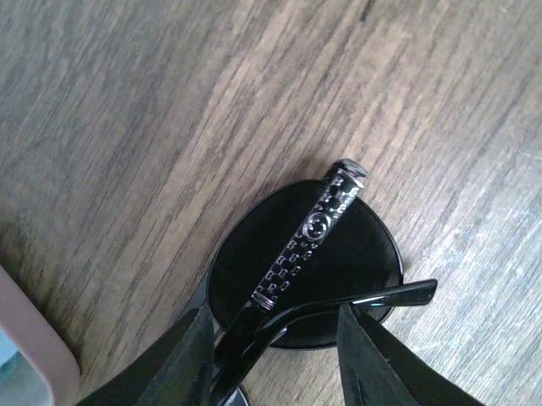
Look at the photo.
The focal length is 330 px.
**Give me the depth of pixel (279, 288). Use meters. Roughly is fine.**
0.10

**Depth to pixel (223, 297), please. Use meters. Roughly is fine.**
0.11

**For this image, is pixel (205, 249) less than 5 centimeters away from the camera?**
Nope.

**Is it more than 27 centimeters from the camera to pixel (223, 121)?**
Nope.

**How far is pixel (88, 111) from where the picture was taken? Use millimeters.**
115

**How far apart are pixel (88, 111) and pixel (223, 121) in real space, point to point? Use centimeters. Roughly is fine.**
5

